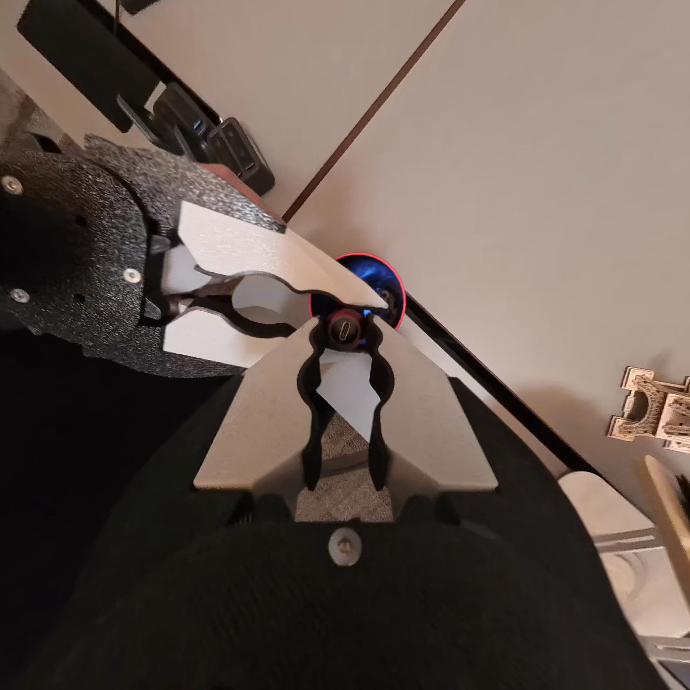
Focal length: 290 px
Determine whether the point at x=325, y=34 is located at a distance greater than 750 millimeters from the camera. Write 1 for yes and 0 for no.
0
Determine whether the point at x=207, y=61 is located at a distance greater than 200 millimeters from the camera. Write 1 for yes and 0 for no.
1
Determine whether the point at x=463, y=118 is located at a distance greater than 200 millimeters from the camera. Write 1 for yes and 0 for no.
1
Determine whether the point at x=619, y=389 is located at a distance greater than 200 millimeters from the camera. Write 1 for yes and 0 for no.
1
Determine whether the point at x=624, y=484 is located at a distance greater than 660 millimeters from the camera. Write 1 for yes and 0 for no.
0
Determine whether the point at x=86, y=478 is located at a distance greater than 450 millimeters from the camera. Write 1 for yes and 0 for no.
0
